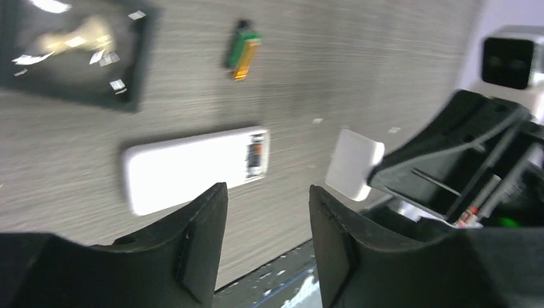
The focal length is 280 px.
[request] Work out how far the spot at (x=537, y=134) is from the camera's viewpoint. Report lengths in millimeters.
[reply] 195 mm.
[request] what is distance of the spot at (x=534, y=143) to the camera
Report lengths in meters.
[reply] Estimated at 0.198 m.
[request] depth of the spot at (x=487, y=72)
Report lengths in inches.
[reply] About 9.2 in.
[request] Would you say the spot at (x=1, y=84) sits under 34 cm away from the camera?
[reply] Yes.
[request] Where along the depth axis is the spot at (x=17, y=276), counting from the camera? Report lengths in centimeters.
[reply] The camera is 3.1 cm from the spot at (x=17, y=276).
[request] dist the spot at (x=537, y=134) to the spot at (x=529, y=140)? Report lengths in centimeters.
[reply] Just about 0.6 cm.
